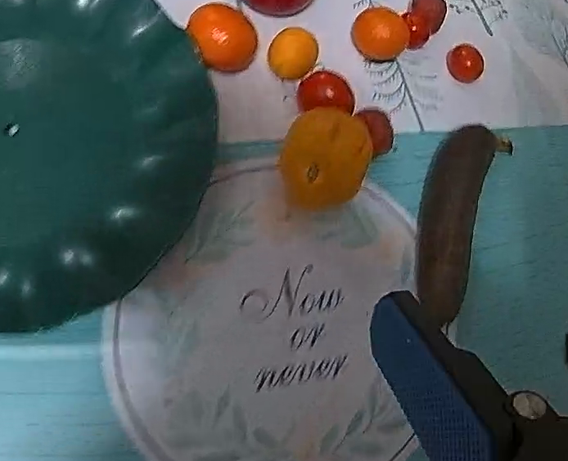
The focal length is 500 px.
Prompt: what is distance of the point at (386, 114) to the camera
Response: Looking through the camera, the point at (386, 114) is about 13.1 inches away.

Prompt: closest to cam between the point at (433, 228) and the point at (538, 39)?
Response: When the point at (433, 228) and the point at (538, 39) are compared by distance to the camera, the closer is the point at (433, 228).

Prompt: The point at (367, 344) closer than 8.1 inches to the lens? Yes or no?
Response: No.

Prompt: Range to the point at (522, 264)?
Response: From where the picture was taken, the point at (522, 264) is about 13.0 inches away.

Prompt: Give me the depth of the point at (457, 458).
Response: The range from the camera to the point at (457, 458) is 3.2 inches.

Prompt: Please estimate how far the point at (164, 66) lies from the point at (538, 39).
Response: The straight-line distance between the point at (164, 66) and the point at (538, 39) is 14.0 inches.

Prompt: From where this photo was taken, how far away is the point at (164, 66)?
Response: The distance from the camera to the point at (164, 66) is 11.1 inches.

